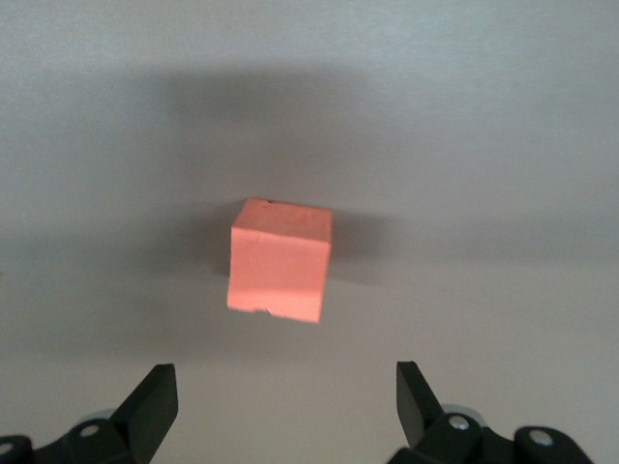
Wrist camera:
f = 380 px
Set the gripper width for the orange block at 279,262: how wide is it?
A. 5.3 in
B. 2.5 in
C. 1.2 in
B. 2.5 in
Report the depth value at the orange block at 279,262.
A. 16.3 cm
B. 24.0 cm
B. 24.0 cm
